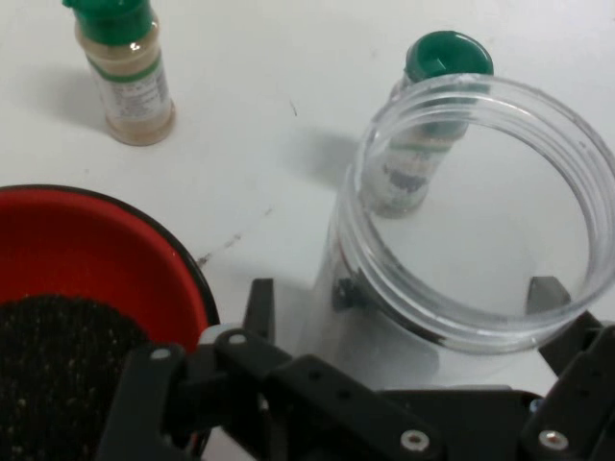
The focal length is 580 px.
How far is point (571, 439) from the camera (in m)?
0.096
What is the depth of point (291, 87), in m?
0.359
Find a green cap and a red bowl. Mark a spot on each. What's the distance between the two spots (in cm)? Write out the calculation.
Green cap: at (111, 23), depth ~ 25.1 cm
Red bowl: at (71, 242), depth ~ 26.0 cm
Difference in the image plane ~ 9.6 cm
Depth difference = 26.0 - 25.1 = 0.9 cm
Total distance = sqrt(difference in the image plane**2 + depth difference**2) = sqrt(9.6**2 + 0.9**2) = 9.6 cm
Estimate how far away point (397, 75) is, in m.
0.370
